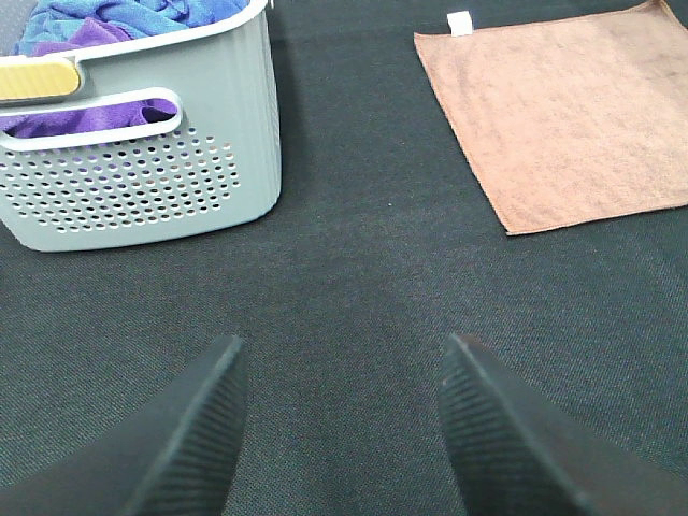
Query: Please tell me the depth of the towel @ (570, 119) as seen from the camera. I need it in cm.
Result: about 56.2 cm
Query: Compute the norm of the vector from point (471, 416) to the towel @ (570, 119). I need it in cm.
Result: about 53.4 cm
Query: When you look at this picture and think about how far things are from the camera, which would you say is nearer, point (471, 416) or point (492, 192)?
Result: point (471, 416)
Query: What's the z-distance of point (633, 117) from the camera? I need it in cm.
Result: about 56.1 cm
Query: Estimate the distance between the camera and point (52, 304). I need it in cm.
Result: about 42.6 cm
Query: distance from camera to point (453, 128)? I need it in cm.
Result: about 55.6 cm
Query: Give the depth of point (556, 425) relative to the camera. I need it in cm.
Result: about 8.1 cm
